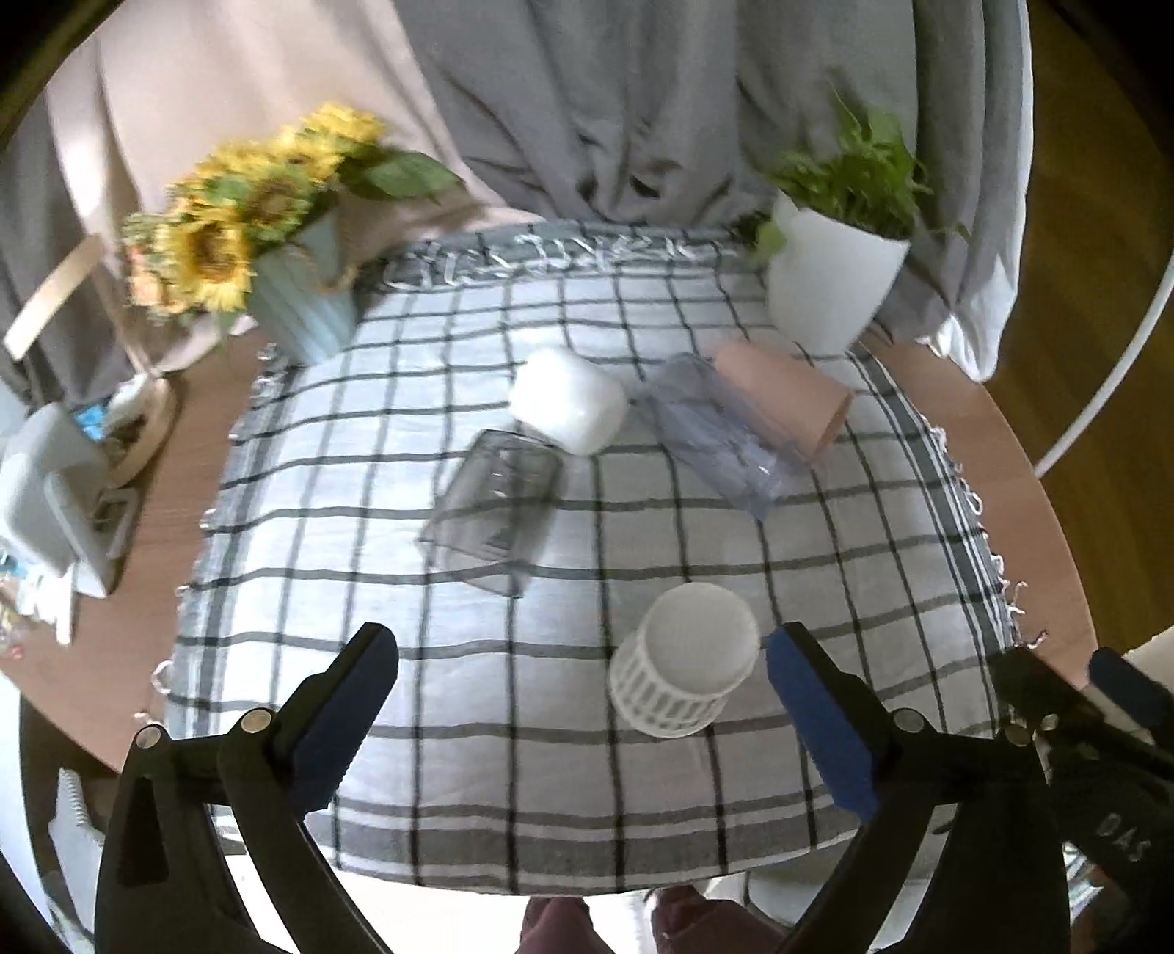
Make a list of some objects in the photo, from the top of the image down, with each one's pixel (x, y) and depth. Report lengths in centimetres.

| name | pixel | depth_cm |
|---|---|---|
| green potted plant | [835, 241] | 29.5 |
| white plant pot | [829, 279] | 33.3 |
| light blue metal vase | [293, 301] | 34.3 |
| white cup | [573, 402] | 30.0 |
| white slotted plastic cup | [697, 643] | 17.6 |
| checkered tablecloth | [498, 757] | 22.9 |

